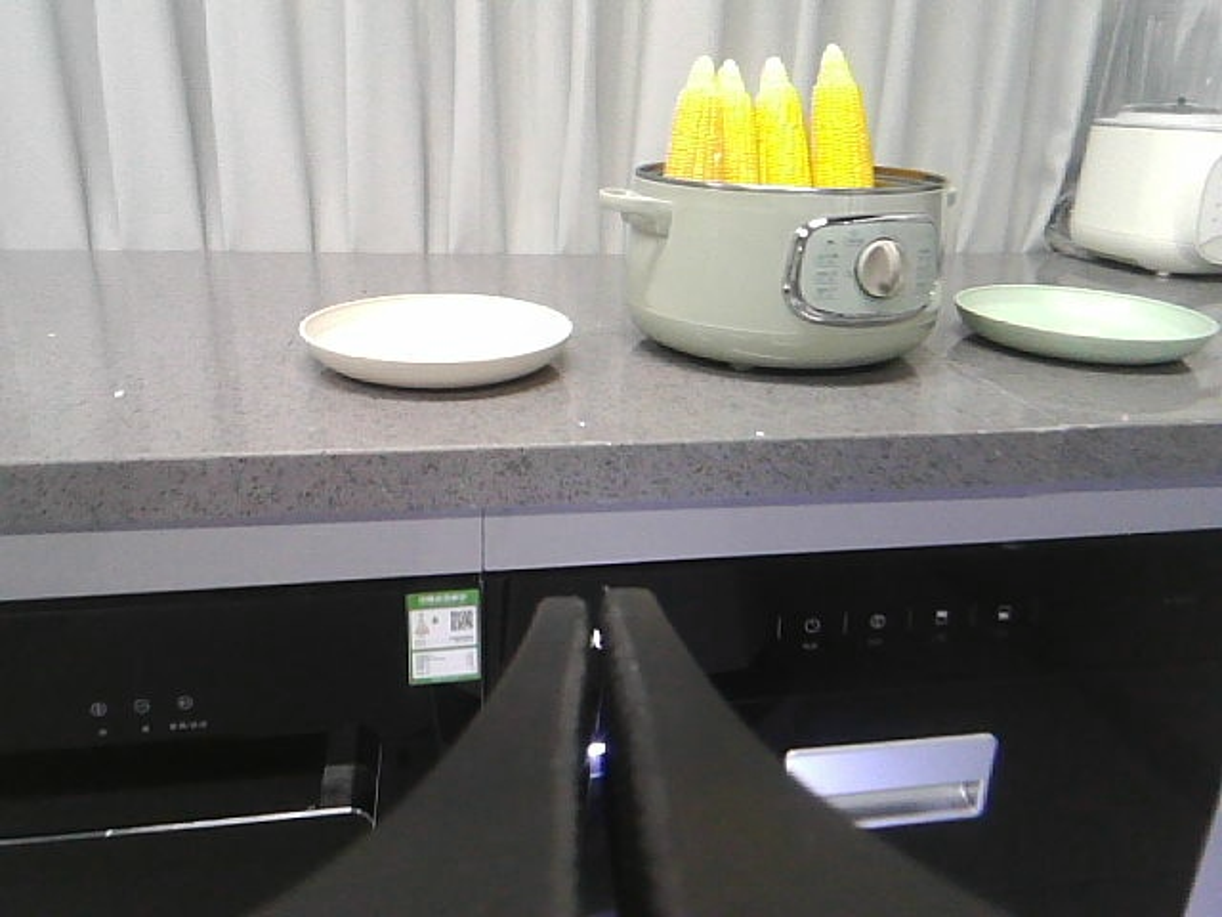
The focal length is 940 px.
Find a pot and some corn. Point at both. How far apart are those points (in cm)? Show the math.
Pot: pixel (749, 276), depth ~ 65.4 cm
Corn: pixel (842, 157), depth ~ 76.9 cm
Gap across the image ~ 14.8 cm
Depth gap = 76.9 - 65.4 = 11.5 cm
Total distance = sqrt(gap across the image**2 + depth gap**2) = sqrt(14.8**2 + 11.5**2) = 18.7 cm
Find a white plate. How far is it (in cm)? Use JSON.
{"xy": [1037, 306], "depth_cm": 87.3}
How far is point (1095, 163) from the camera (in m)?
1.16
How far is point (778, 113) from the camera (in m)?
0.80
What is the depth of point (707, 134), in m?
0.75
